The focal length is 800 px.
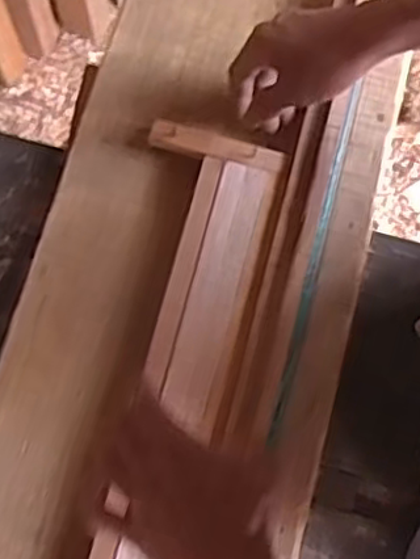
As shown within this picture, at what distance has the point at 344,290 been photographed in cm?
59.9

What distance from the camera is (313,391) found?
0.582m

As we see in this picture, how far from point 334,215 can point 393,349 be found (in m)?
0.124

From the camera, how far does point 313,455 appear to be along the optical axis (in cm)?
57.4

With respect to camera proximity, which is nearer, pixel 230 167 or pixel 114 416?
pixel 114 416

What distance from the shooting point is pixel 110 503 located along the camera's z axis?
52.0 cm

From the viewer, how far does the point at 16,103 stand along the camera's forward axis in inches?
56.17

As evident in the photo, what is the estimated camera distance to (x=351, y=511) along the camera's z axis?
24.52 inches

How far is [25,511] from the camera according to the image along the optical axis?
0.599 meters

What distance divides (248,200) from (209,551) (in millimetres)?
261

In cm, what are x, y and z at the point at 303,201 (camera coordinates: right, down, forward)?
(7.1, -5.9, 59.9)

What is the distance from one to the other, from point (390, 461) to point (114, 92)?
1.201 ft

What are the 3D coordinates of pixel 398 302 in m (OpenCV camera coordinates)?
(0.152, 0.018, 0.648)

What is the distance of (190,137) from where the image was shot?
618 mm

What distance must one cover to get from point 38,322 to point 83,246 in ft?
0.217

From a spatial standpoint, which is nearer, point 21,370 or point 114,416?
point 114,416

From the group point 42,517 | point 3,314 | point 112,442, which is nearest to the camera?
point 112,442

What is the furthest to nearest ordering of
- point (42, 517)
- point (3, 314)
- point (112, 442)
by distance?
1. point (3, 314)
2. point (42, 517)
3. point (112, 442)

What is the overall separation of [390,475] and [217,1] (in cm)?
41.1

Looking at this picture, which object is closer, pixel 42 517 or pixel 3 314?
pixel 42 517

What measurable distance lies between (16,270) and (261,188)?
0.213m

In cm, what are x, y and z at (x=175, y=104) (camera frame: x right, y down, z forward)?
(-2.9, -14.5, 65.3)

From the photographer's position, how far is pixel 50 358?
614 millimetres
